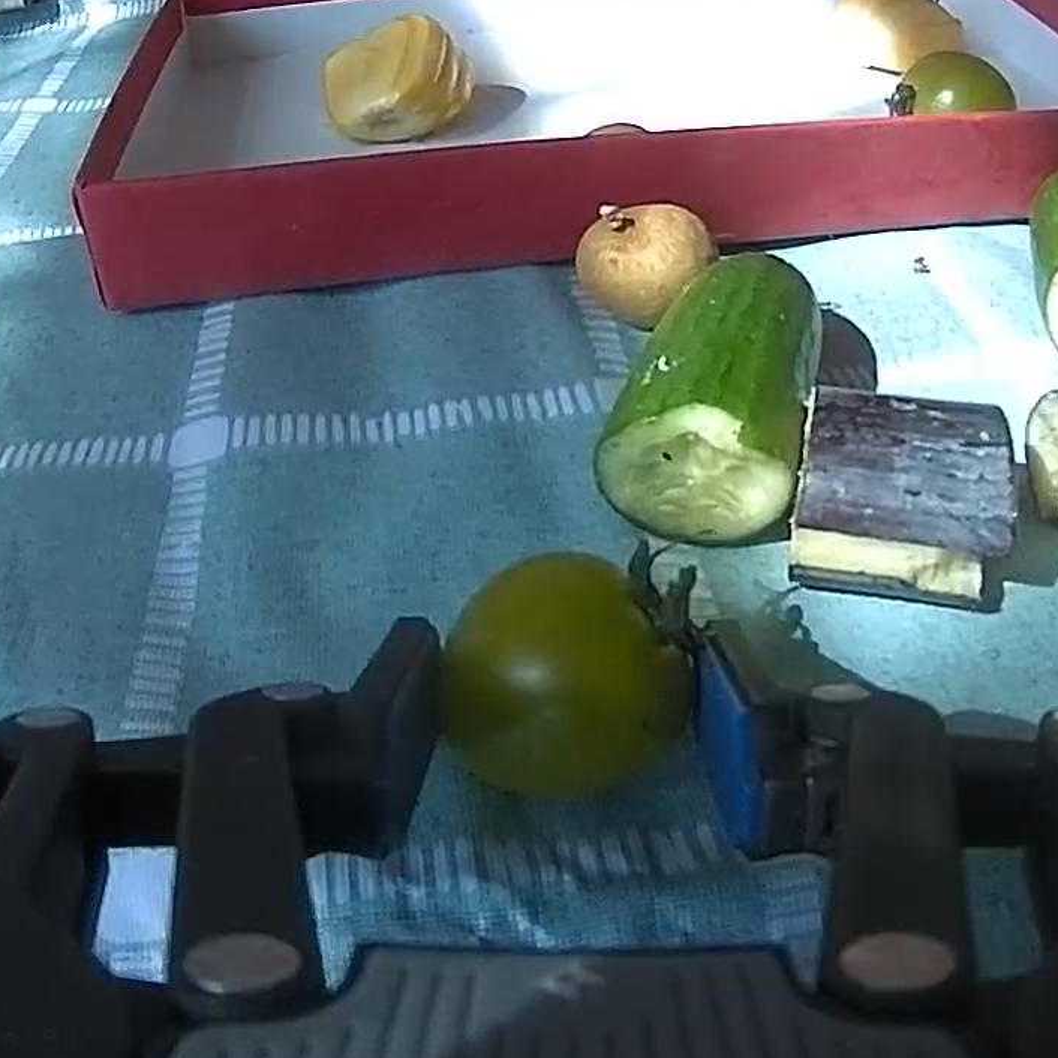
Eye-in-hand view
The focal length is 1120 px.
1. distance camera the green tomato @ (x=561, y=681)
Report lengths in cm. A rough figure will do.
about 13 centimeters
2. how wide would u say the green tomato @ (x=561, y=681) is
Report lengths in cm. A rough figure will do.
about 3 centimeters
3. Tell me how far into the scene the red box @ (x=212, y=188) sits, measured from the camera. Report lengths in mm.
about 239 millimeters
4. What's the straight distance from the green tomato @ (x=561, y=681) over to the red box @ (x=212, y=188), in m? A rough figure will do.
about 0.15 meters
